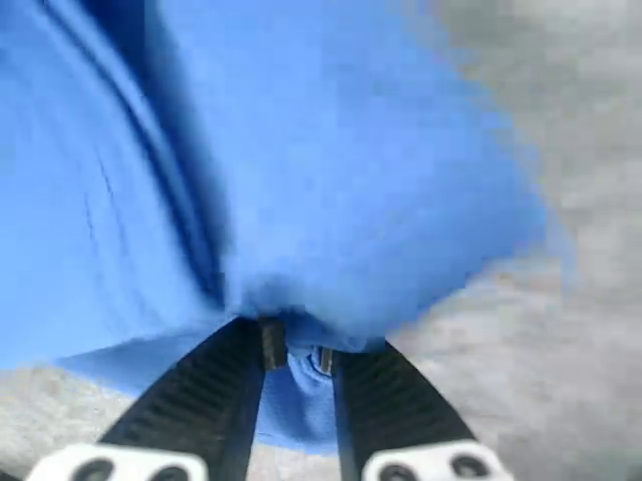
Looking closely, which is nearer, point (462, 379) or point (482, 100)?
point (482, 100)

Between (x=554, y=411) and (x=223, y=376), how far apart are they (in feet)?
0.440

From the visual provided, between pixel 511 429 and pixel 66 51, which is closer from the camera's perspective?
pixel 66 51

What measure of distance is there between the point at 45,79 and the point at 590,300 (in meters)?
0.157

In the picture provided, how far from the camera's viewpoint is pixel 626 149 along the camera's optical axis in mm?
107

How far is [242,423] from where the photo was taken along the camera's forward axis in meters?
0.092

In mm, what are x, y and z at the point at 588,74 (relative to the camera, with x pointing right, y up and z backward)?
(59, 35, -98)

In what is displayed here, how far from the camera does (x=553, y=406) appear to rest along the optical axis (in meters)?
0.168

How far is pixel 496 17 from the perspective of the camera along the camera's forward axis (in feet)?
0.312

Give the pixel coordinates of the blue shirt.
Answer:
[331, 200]

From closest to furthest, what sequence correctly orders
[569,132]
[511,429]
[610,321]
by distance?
[569,132], [610,321], [511,429]

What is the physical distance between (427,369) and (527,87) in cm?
10.0

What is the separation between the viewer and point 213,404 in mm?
91

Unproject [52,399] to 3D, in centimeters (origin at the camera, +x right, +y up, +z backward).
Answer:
(-11.1, -6.9, -19.2)

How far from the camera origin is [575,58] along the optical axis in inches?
3.81

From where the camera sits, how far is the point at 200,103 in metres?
0.105

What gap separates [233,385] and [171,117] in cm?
6.3

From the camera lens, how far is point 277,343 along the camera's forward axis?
120mm
